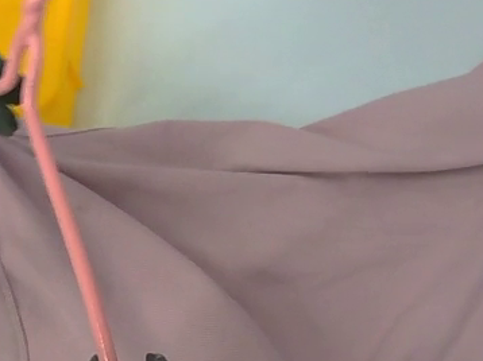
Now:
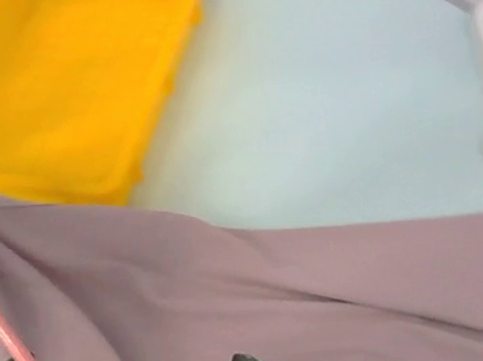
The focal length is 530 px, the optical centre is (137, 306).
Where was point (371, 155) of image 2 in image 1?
[330, 2]
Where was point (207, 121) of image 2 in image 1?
[142, 7]
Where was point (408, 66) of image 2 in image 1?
out of view
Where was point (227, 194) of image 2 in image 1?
[180, 82]
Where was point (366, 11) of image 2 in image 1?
out of view
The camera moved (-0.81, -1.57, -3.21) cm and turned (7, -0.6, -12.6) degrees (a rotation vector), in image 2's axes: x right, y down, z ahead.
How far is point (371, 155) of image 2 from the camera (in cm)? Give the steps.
Same point in image 1: (330, 2)
Lens distortion: too large to triangulate
Depth ≈ 47.4 cm
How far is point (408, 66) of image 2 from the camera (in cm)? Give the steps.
Same point in image 1: out of view, so can't triangulate
Depth ≈ 52.7 cm
